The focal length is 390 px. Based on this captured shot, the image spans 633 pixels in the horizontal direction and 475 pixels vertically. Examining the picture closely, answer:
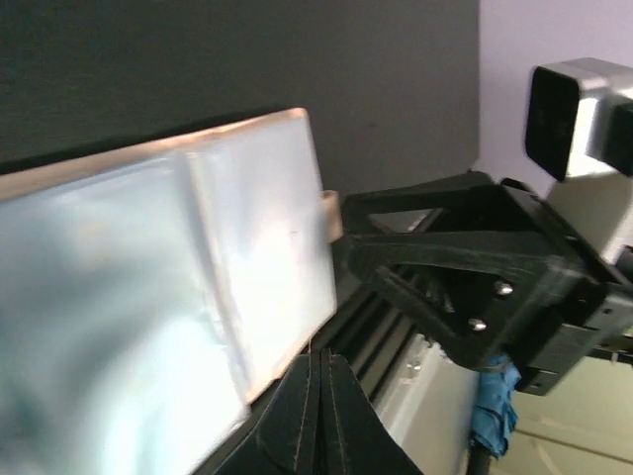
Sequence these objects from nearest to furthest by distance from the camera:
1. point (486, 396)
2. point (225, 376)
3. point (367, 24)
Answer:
point (225, 376)
point (367, 24)
point (486, 396)

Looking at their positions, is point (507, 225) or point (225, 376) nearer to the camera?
point (225, 376)

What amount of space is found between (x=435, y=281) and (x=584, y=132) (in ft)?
0.286

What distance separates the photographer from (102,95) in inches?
3.92

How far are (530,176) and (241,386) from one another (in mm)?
645

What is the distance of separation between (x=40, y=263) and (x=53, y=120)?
0.112 feet

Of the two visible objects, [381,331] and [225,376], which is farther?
[381,331]

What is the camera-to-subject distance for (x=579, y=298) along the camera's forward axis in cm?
14.8

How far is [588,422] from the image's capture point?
2.751m

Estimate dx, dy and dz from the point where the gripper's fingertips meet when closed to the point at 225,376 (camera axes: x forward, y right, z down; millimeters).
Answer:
(37, -32, 14)

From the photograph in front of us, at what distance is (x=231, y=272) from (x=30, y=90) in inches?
2.88

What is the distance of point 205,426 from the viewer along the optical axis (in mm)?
127

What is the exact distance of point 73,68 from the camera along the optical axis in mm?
93

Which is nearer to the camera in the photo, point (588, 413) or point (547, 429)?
point (588, 413)

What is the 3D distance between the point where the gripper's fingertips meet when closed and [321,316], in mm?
93

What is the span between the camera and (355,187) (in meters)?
0.231

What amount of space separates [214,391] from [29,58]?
10.5 centimetres

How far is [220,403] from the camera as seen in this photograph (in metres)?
0.132

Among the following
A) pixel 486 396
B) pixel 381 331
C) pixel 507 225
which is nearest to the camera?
pixel 507 225

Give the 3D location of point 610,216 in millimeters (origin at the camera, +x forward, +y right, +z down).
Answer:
(154, 117, -10)

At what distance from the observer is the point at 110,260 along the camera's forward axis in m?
0.096

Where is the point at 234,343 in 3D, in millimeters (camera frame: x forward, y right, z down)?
(136, -29, 36)

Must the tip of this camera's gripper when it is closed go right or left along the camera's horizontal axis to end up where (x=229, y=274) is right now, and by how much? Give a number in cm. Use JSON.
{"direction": "left", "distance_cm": 3.0}

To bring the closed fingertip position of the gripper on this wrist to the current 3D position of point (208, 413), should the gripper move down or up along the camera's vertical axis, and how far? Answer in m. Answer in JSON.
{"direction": "down", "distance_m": 0.024}

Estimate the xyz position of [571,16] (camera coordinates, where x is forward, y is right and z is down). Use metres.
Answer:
(0.537, 0.355, -0.314)

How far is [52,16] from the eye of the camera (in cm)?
8.9

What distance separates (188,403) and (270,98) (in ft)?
0.383
